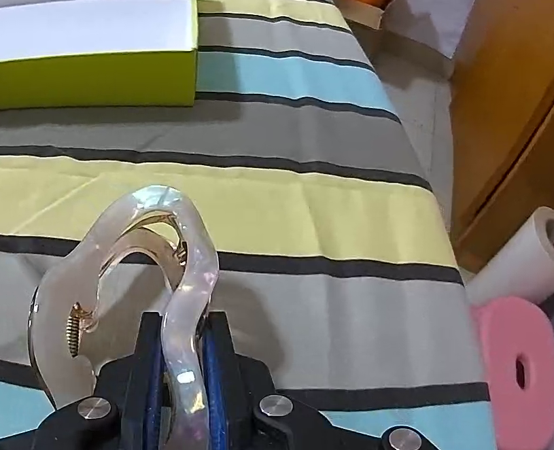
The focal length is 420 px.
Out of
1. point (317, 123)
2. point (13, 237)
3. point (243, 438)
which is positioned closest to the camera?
point (243, 438)

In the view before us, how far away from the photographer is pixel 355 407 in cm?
13.2

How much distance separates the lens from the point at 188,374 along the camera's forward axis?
94mm

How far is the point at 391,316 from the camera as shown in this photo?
6.12 inches

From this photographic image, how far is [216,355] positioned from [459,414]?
0.343 feet

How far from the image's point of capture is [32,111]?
0.18 metres

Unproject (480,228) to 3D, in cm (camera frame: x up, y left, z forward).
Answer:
(-0.8, -39.9, 74.3)

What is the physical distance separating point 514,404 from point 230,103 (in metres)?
0.56

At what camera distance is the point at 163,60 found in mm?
181

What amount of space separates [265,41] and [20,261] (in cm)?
20.5

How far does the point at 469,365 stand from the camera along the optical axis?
14.9 centimetres

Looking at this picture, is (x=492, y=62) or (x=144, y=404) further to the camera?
(x=492, y=62)

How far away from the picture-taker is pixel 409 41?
1.29 m

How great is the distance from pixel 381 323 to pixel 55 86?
18.4 cm

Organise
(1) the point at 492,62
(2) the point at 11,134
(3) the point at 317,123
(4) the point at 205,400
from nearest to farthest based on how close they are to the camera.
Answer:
(4) the point at 205,400, (2) the point at 11,134, (3) the point at 317,123, (1) the point at 492,62

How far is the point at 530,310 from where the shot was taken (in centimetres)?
59.1

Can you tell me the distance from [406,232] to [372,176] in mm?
34

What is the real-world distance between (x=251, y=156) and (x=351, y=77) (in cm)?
10.4

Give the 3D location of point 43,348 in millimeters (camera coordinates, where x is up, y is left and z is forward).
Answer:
(-35, 63, 99)

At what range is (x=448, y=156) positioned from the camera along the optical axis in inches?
41.73

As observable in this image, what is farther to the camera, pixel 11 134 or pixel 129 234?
pixel 11 134

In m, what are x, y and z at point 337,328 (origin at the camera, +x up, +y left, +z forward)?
(-0.037, -0.023, 0.148)
